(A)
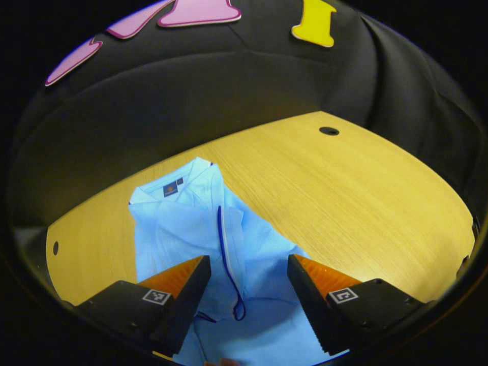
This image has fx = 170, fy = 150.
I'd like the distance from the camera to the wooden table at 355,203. 19.6 centimeters.
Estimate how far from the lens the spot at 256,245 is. 17.0 centimeters.
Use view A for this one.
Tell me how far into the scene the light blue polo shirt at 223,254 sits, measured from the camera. 16.1 centimeters.
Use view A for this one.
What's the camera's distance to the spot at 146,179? 30.2 centimeters.
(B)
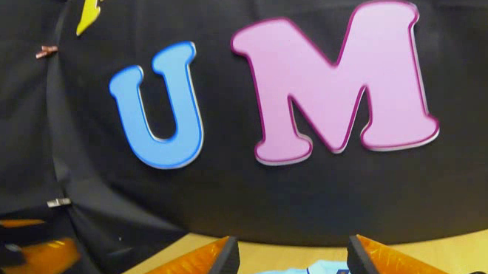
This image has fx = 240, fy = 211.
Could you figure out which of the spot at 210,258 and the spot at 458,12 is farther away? The spot at 458,12.
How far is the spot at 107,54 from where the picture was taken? 54.3 centimeters.
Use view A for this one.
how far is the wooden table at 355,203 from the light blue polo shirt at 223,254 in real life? 19.7 centimeters.
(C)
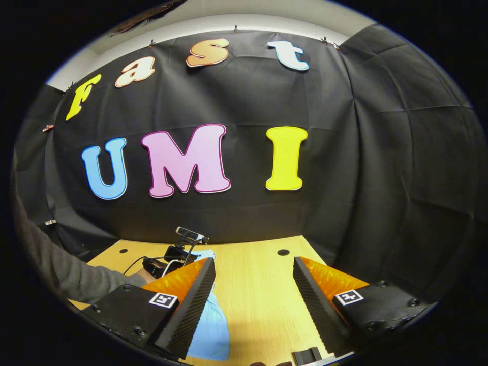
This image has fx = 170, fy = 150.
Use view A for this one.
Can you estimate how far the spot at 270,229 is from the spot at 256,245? 2.8 centimeters.
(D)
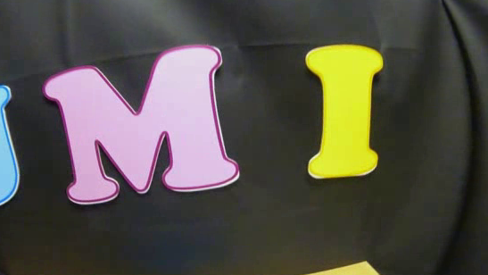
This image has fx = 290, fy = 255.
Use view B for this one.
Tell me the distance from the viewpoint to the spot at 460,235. 31.8 centimeters.
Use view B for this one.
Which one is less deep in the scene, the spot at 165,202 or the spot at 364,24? The spot at 364,24.
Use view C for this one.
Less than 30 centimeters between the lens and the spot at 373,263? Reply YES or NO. NO.
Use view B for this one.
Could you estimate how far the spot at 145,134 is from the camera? 55.0 centimeters.
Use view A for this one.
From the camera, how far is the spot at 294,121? 40.0 centimeters.
